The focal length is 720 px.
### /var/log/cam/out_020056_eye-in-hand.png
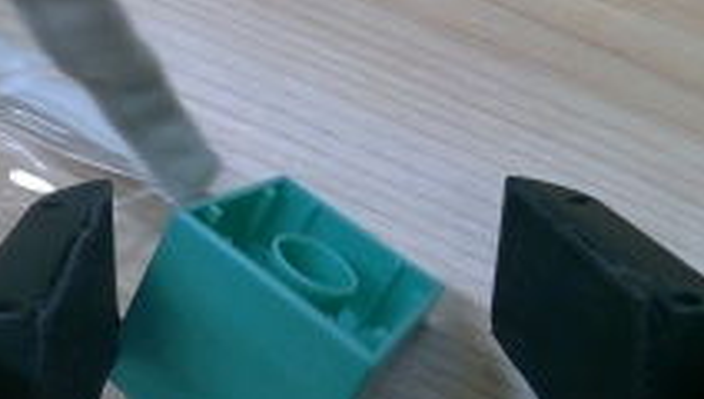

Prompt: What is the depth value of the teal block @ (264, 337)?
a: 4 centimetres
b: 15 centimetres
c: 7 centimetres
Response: c

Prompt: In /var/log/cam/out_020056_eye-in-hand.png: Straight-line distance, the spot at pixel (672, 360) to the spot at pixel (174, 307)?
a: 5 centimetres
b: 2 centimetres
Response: a

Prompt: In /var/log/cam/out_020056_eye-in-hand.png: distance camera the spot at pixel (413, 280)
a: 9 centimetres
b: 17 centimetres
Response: a

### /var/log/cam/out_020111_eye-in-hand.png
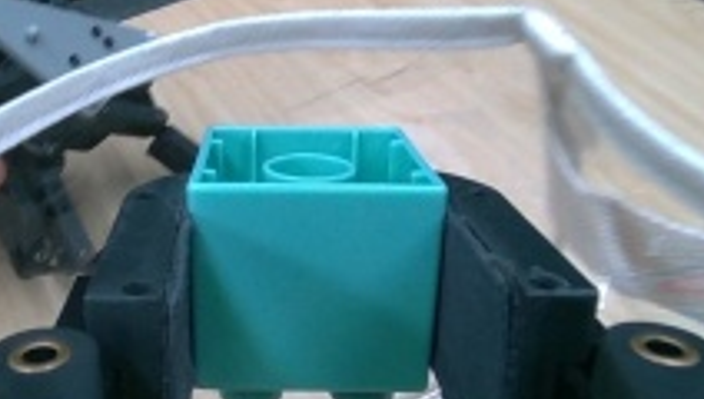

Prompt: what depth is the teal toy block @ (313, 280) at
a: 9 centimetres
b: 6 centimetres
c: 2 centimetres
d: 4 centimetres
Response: a

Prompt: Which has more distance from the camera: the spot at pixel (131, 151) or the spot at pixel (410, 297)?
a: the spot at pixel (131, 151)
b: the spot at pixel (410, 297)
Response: a

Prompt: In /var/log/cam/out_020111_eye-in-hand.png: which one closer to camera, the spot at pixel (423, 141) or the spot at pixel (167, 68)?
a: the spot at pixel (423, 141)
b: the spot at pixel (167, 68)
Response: b

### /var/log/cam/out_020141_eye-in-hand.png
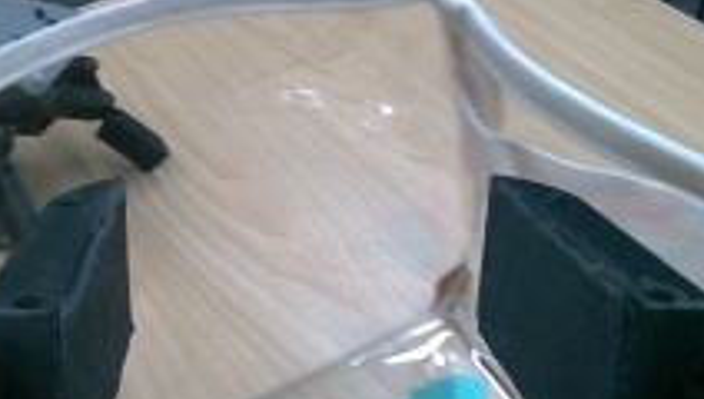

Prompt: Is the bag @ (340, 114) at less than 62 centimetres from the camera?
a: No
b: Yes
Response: b

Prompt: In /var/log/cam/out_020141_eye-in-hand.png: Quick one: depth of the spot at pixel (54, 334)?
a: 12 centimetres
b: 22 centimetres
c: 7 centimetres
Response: c

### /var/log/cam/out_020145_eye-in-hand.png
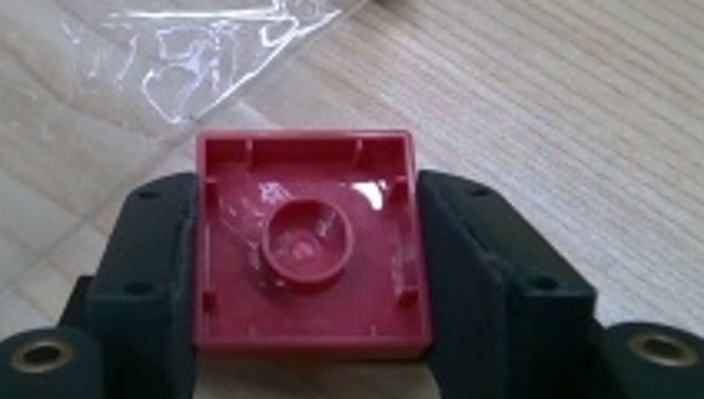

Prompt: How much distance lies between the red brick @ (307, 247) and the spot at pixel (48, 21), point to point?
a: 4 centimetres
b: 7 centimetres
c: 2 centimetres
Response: b

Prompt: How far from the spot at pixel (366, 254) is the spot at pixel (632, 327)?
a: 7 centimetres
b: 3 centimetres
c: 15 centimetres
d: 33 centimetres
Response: b

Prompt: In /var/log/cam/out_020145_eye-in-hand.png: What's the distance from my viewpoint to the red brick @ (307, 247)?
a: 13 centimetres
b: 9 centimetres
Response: b

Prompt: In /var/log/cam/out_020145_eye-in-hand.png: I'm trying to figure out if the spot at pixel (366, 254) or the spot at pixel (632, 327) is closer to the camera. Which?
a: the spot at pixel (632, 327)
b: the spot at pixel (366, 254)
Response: a

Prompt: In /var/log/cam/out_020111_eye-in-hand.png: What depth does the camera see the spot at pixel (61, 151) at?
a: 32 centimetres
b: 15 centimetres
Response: a

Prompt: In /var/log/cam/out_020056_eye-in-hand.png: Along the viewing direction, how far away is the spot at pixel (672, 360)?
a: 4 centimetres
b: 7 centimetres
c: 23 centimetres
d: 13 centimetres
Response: b

